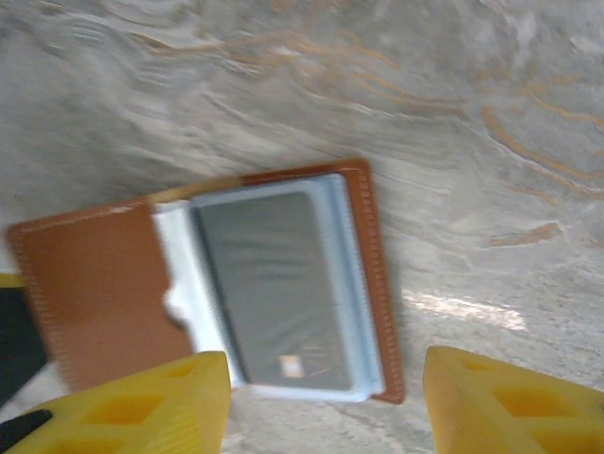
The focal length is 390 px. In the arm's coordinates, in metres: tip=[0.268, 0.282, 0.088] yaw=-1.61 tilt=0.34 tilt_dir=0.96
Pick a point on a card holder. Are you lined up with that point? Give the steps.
Card holder: at (101, 289)
Going straight down, the gripper lands at: (376, 261)
Error right in the picture ≈ -0.117 m
Error up in the picture ≈ -0.013 m
Picture right, in the arm's axes = (cos(yaw), sin(yaw)) = (cos(-1.61), sin(-1.61)) = (-0.039, -0.999)
Picture up, in the arm's axes = (-sin(yaw), cos(yaw)) = (0.999, -0.039)
Move = error right × picture right + error up × picture up = -0.117 × (-0.039, -0.999) + (-0.013) × (0.999, -0.039) = (-0.008, 0.117) m
New position = tip + move = (0.268, 0.282) + (-0.008, 0.117) = (0.260, 0.399) m
Length of the move = √((-0.008)² + 0.117²) = 0.117 m
Lined up (within 0.02 m)? 0.117 ≥ 0.02, so no
